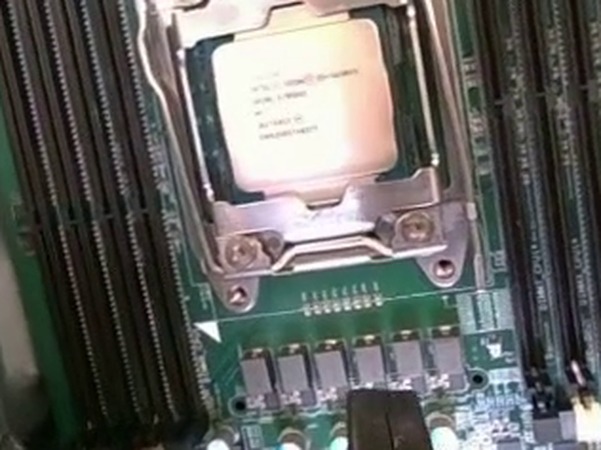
Give the pixel coordinates of a CPU socket.
=> column 301, row 105
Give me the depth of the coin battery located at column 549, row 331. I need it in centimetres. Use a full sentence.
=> The camera can't see the coin battery from here.
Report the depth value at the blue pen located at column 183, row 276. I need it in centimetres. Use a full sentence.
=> This image doesn't seem to have a blue pen in it.
